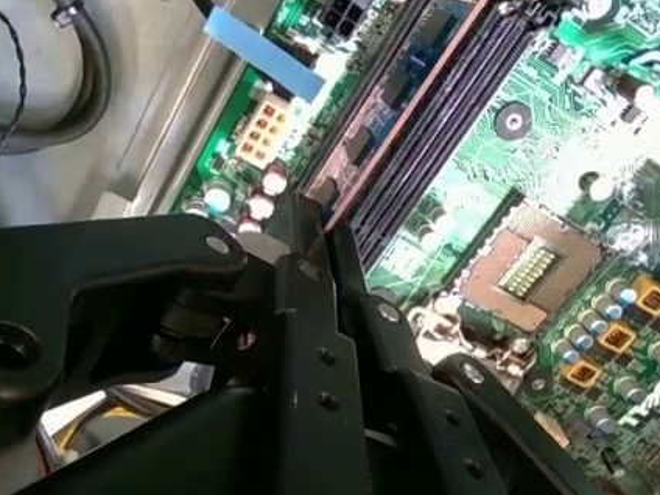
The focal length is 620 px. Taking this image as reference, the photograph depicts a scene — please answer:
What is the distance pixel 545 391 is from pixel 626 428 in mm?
43

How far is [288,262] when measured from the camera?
12.5cm

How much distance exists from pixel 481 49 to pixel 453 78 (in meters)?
0.011

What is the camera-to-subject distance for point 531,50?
0.189m

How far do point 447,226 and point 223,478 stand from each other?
154 mm

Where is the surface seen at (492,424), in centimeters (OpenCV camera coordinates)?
(2.8, 3.0, 10.7)

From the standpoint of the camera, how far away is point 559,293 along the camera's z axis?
225 mm

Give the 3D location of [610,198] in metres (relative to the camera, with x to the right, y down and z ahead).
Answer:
(0.094, -0.016, 0.213)

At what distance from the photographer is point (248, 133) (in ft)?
0.590

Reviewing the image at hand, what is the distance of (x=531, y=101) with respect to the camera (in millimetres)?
196

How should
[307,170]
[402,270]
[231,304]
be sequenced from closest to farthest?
[231,304]
[307,170]
[402,270]

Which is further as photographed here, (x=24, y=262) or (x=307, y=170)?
(x=307, y=170)

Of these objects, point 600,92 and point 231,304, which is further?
point 600,92

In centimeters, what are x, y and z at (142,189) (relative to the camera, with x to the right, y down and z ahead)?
(-6.4, -2.0, 20.6)

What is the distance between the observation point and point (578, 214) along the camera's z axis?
21.5cm

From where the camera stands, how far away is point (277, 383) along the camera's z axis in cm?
8.3

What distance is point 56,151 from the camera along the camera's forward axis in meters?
0.200

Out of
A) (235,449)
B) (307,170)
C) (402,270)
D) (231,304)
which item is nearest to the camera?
(235,449)

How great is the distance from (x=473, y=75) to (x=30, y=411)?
0.157 meters

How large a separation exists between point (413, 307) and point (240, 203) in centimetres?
7.4

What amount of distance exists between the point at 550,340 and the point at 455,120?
97 millimetres

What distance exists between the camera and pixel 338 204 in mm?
158
